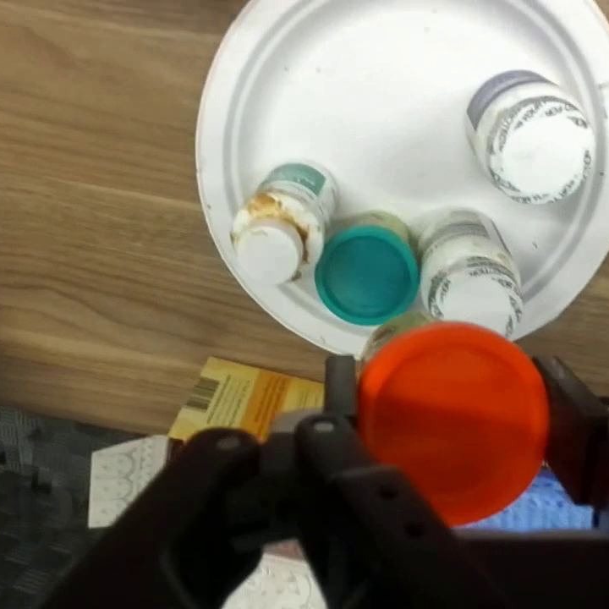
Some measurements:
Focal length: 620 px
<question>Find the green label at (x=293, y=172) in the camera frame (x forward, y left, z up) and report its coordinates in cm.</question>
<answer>(30.5, 1.9, 6.7)</answer>
